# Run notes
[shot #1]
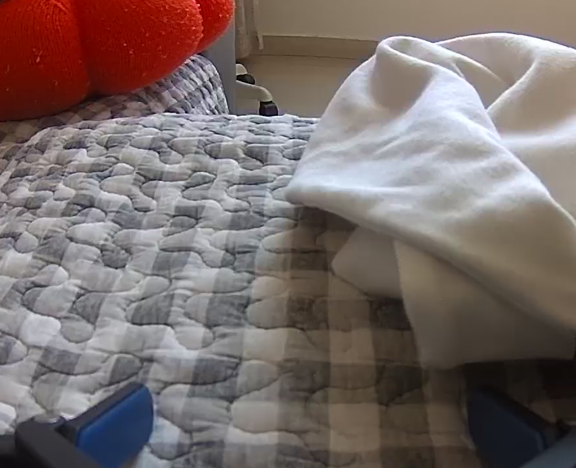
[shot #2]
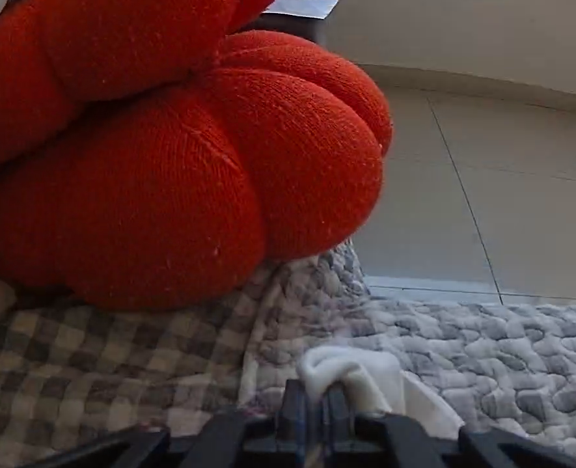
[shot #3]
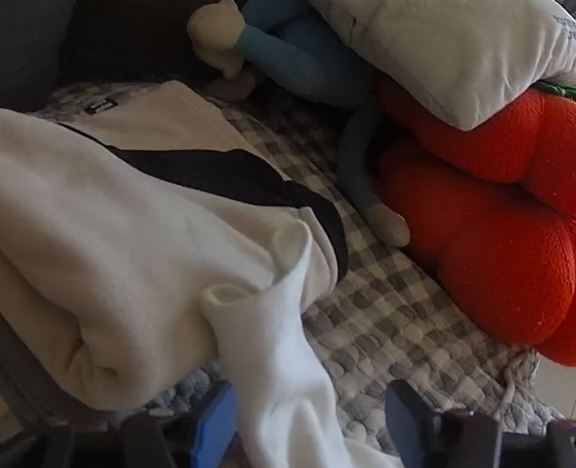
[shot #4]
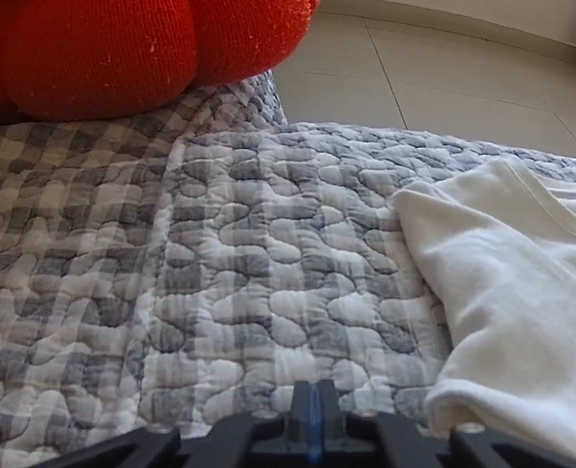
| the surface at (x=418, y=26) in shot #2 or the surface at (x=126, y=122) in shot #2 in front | the surface at (x=126, y=122) in shot #2 |
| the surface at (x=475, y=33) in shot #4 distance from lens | 198.0 cm |
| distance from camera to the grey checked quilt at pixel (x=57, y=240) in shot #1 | 21.9 cm |
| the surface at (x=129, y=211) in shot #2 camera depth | 27.2 cm |
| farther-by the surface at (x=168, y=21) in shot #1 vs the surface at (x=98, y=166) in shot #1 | 11.2 cm |
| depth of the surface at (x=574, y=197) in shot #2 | 127.7 cm |
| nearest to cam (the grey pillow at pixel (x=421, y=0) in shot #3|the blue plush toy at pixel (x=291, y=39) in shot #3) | the grey pillow |
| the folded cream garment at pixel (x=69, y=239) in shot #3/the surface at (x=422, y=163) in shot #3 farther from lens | the surface at (x=422, y=163) in shot #3 |
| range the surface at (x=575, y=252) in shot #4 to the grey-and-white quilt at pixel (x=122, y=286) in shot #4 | 23.9 cm |
